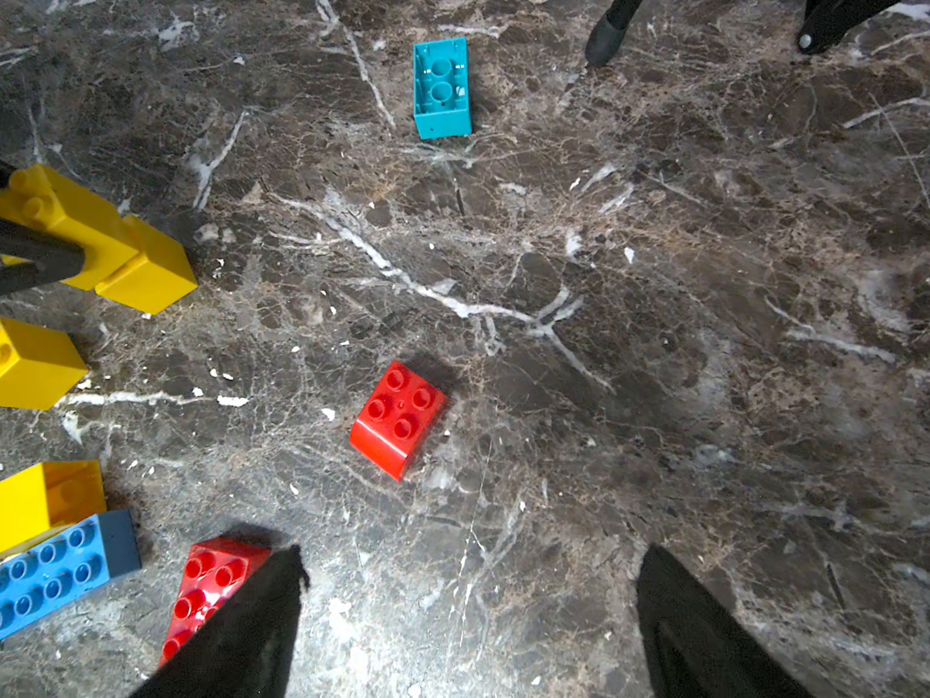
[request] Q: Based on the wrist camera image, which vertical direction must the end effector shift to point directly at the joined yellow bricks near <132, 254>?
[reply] up
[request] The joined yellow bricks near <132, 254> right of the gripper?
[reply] No
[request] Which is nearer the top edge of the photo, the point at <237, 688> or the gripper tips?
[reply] The gripper tips
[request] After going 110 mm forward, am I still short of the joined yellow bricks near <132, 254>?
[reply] Yes
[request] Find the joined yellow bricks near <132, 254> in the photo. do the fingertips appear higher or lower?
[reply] Lower
